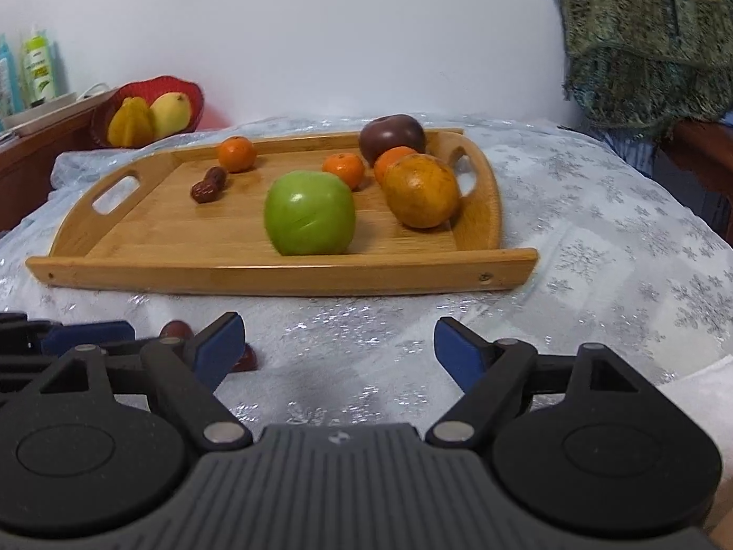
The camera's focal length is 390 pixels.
Q: Should the photographer's focus distance for the bright green apple be set farther or nearer compared with that for the dark purple round fruit at 381,134?
[A] nearer [B] farther
A: [A]
Q: Turning the camera which way, right or left, would succeed in moving the bamboo tray at 159,242 toward the centre of the frame?
[A] left [B] right
A: [A]
Q: If a cord tied at the lens exactly reached the dark purple round fruit at 381,134, would it be too short for the bright green apple?
[A] no [B] yes
A: [A]
